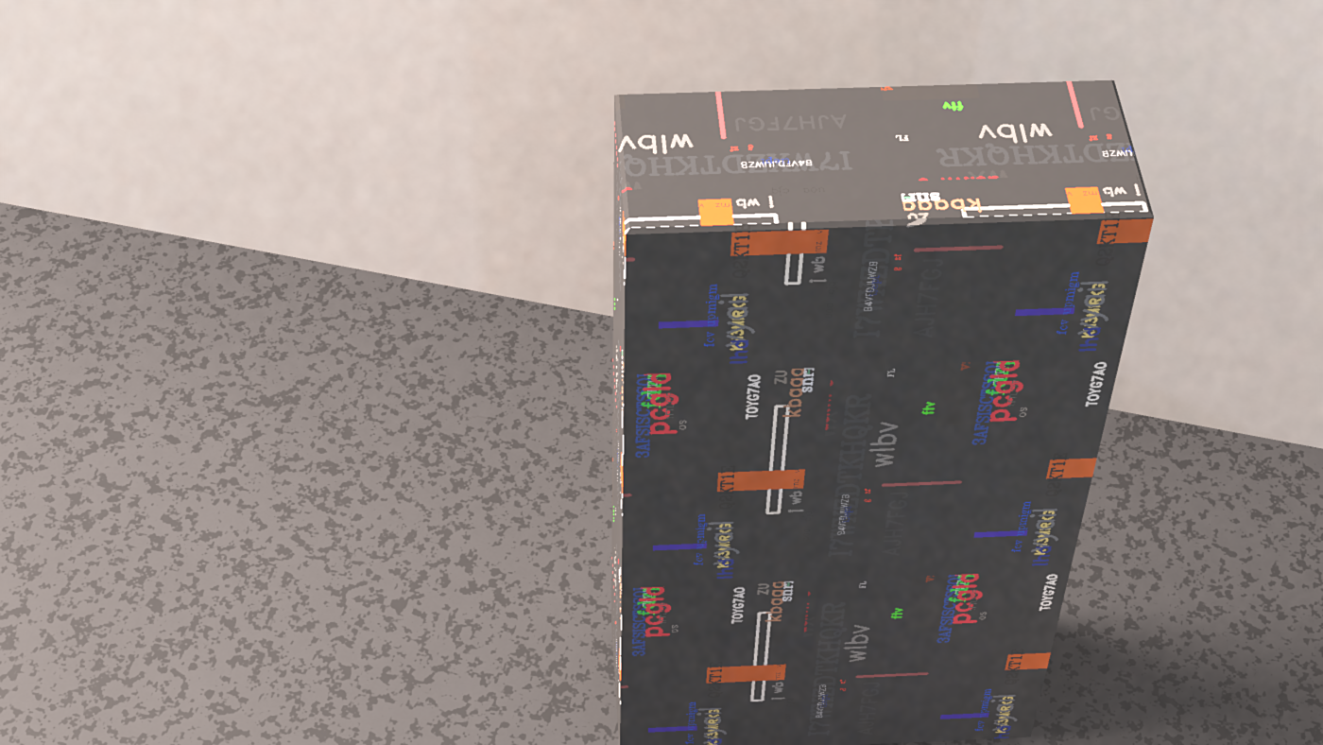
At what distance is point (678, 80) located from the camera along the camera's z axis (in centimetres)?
57.0

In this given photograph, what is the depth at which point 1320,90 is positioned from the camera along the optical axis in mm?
528

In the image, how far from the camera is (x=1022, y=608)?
51.0cm

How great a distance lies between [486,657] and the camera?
0.561 meters

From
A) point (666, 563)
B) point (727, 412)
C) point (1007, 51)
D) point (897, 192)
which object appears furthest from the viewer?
point (1007, 51)

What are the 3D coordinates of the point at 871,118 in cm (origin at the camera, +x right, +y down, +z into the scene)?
(3.9, -4.7, 44.0)

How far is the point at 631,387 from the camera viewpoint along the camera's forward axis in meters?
0.450

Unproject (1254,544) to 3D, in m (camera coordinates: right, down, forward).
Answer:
(0.145, 0.042, 0.588)

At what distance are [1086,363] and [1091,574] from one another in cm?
13.9

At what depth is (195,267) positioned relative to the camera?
644 mm

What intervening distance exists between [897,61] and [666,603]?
13.9cm

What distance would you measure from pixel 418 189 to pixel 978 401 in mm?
207

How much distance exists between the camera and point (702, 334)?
44.0 cm

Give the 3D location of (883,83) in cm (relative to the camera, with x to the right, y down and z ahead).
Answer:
(5.1, -6.7, 55.5)

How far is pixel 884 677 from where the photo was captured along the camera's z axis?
52.6 cm

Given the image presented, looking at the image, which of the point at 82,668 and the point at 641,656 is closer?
the point at 641,656

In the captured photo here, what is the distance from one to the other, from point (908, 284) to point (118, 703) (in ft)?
0.737

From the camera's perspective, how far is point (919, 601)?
506mm

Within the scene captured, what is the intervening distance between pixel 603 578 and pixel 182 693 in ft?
0.335

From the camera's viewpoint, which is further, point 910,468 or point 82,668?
point 82,668

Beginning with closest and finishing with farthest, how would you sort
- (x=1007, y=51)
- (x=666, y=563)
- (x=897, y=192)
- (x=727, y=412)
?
(x=897, y=192), (x=727, y=412), (x=666, y=563), (x=1007, y=51)

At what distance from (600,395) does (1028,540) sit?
156 millimetres

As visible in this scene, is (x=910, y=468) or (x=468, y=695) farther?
(x=468, y=695)
